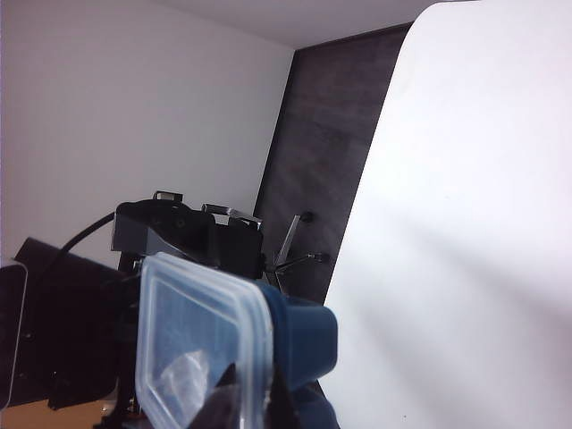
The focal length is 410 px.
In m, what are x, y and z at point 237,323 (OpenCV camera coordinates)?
(-0.015, 0.030, 0.110)

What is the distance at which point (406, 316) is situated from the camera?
374mm

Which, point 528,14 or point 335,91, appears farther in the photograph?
point 335,91

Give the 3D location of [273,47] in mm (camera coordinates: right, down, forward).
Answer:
(-107, -1026, 2528)

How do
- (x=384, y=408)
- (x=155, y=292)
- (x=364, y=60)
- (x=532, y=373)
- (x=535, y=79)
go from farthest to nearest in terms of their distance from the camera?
(x=364, y=60), (x=384, y=408), (x=535, y=79), (x=532, y=373), (x=155, y=292)

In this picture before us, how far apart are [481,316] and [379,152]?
0.776ft

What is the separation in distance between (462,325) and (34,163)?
2.47 m

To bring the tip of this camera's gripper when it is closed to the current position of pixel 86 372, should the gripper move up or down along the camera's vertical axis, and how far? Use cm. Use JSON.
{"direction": "down", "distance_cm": 5.8}

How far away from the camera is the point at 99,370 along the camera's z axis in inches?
9.76

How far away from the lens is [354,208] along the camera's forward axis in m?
0.51

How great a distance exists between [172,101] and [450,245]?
2305mm

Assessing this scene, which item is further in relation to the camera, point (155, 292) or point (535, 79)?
point (535, 79)

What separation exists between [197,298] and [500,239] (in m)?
0.24

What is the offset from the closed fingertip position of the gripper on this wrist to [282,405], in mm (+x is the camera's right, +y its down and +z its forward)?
(7, 1, -16)

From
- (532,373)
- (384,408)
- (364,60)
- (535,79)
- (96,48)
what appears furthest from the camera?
(96,48)

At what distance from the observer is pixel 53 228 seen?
2.33m

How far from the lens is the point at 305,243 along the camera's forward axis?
2.06 metres

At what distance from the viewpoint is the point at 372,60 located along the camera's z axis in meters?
1.76

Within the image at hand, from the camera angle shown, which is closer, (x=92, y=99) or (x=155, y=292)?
(x=155, y=292)

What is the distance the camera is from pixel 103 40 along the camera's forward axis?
215.8cm

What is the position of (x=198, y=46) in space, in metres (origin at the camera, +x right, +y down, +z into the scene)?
(-0.531, -0.958, 2.351)

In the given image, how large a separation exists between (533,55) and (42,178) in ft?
8.18

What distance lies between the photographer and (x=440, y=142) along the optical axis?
0.38 meters

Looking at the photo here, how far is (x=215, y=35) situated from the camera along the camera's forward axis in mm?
2366

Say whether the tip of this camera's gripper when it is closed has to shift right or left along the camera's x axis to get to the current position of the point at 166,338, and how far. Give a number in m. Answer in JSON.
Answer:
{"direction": "left", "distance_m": 0.036}

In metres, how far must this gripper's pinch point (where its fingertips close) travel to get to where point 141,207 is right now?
0.18

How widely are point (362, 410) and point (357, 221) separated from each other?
207 millimetres
